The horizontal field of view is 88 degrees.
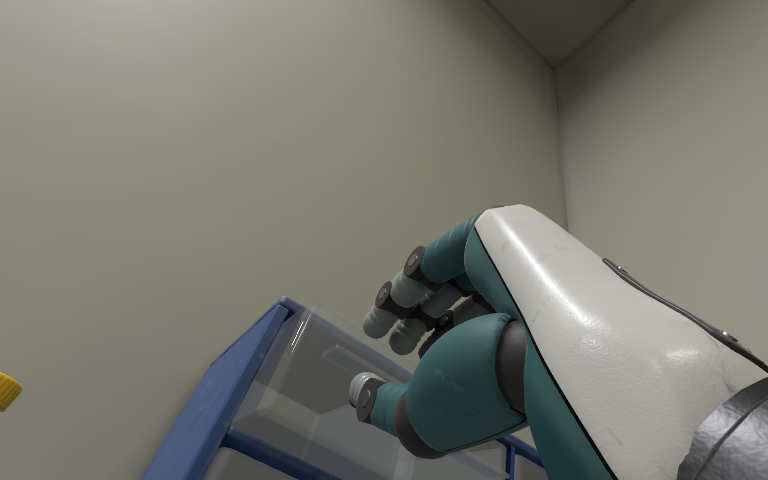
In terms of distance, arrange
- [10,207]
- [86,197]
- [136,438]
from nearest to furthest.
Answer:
[136,438], [10,207], [86,197]

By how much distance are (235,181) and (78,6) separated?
0.880ft

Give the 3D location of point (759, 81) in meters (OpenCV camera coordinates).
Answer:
(0.715, -0.302, 0.754)

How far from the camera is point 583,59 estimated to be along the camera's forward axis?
4.758 feet

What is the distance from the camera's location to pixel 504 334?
0.10 meters

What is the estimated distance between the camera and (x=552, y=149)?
116.5 centimetres

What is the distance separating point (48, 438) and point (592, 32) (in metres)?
1.84

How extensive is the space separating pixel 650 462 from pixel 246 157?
503 mm

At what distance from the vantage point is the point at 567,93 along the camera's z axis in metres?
1.40

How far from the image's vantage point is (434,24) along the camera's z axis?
1092mm

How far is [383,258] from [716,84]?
0.84 meters

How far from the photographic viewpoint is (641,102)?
3.334 ft

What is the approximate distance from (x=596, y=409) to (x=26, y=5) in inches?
24.15

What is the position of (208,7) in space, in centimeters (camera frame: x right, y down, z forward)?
(-26.0, -34.5, 58.7)

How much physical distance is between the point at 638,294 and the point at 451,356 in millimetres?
45

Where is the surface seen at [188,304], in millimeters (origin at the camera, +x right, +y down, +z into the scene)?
(-184, 61, 373)

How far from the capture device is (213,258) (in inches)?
16.08

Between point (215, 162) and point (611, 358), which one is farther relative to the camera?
point (215, 162)

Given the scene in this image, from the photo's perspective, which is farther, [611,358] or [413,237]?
[413,237]

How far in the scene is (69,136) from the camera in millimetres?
383

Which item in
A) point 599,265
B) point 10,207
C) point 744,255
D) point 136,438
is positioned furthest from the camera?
point 744,255

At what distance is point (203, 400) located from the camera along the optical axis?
0.822 ft

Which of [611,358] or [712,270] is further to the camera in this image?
[712,270]
